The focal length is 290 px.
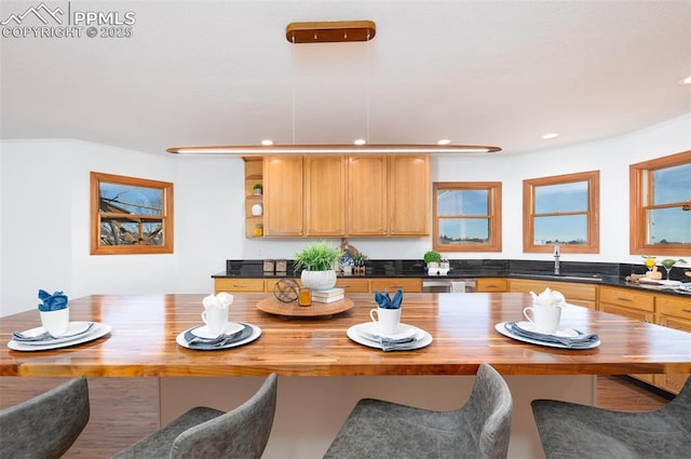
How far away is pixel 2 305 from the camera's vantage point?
347 cm

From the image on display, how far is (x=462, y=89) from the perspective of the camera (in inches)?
89.7

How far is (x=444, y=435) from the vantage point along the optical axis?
1075 mm

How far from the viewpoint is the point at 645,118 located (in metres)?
2.89

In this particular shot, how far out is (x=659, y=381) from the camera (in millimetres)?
2559

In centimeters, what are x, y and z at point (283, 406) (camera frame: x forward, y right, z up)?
(149, -32, -90)

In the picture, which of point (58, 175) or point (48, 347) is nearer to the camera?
point (48, 347)

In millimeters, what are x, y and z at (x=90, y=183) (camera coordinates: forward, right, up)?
(3611, -3148, 572)

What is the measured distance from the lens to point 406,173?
154 inches

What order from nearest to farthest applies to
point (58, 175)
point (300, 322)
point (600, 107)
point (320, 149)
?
point (300, 322), point (320, 149), point (600, 107), point (58, 175)

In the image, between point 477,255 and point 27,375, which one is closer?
point 27,375

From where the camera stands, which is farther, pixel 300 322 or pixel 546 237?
pixel 546 237

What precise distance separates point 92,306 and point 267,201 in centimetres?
234

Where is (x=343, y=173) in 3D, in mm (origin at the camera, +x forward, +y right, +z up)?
(3896, -22, 747)

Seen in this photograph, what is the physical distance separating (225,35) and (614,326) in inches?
100

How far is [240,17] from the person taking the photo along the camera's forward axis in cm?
155

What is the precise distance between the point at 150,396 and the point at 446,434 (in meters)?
2.44

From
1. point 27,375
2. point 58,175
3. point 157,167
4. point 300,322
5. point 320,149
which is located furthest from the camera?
point 157,167

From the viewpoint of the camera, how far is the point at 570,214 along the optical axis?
3.85 metres

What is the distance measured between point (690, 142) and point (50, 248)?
6.91m

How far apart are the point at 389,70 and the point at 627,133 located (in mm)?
3200

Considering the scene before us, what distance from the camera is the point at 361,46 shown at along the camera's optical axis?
1785 millimetres

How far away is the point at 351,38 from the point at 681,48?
2.03 m
